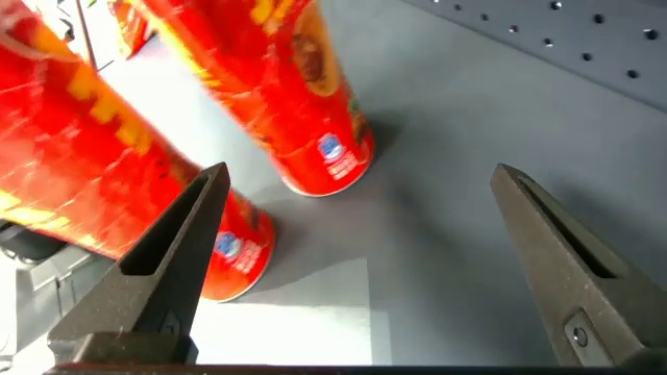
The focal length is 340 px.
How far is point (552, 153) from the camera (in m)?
0.18
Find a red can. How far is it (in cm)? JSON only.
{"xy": [253, 43], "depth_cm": 13.2}
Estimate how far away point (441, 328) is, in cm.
16.1
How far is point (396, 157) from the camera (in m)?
0.22
